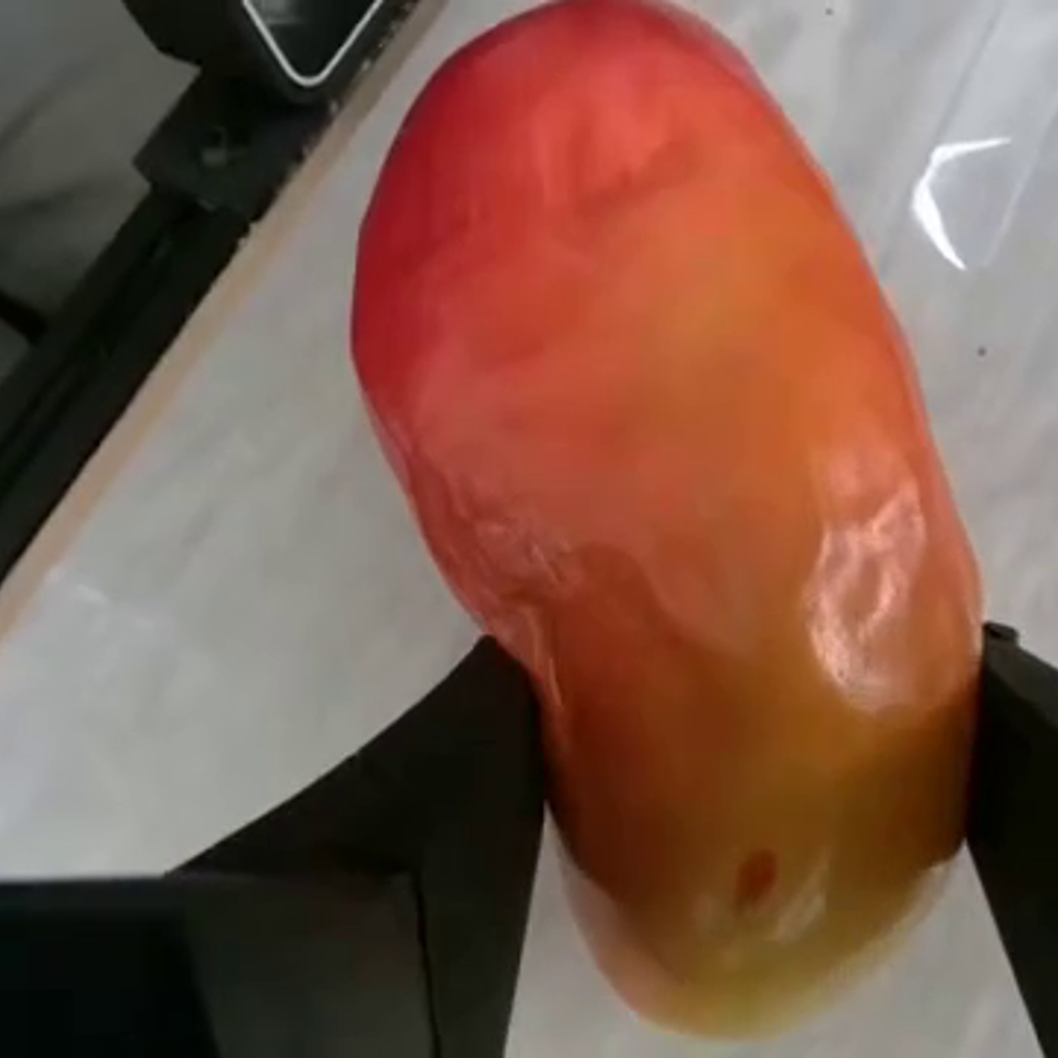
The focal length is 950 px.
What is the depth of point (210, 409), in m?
0.15
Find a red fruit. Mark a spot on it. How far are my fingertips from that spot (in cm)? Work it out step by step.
Where the fingertips would meet: pixel (763, 680), depth ≈ 10.9 cm
Red fruit: pixel (630, 351), depth ≈ 8.7 cm
Ahead = object depth - fingertip depth = 8.7 - 10.9 = -2.2 cm
Right of the fingertips ≈ -1.4 cm
Down from the fingertips ≈ -3.4 cm
Total distance = √(ahead² + right² + down²) = √((-2.2)² + (-1.4)² + (-3.4)²) = 4.3 cm
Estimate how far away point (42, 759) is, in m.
0.14
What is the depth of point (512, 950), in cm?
8.4
